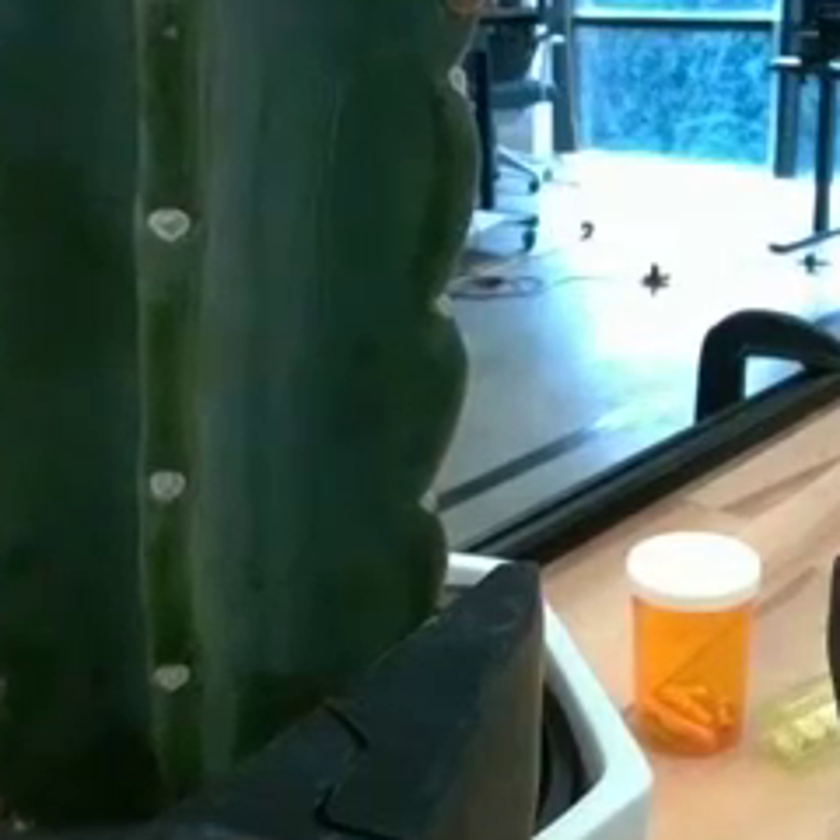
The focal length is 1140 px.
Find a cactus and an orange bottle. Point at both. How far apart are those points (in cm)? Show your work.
Cactus: pixel (183, 124), depth ≈ 11.7 cm
Orange bottle: pixel (694, 572), depth ≈ 38.1 cm
Difference across the image ≈ 11.5 cm
Depth difference = 38.1 − 11.7 = 26.4 cm
Straight-line distance = √(difference across the image² + depth difference²) = √(11.5² + 26.4²) = 28.8 cm
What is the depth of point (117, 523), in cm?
15.1
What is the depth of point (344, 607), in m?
0.16
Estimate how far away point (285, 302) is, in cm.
13.9
